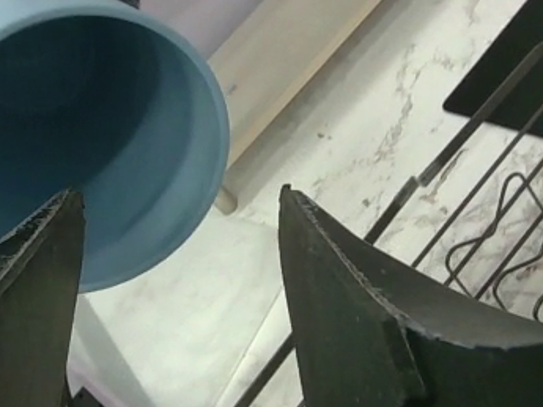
Question: Want the light blue cup farther from the image centre? Push it from which side, left or right?
Answer: Right

Question: If the robot shifts sideways to the camera's right, does it go away from or toward the light blue cup?
Answer: Away from

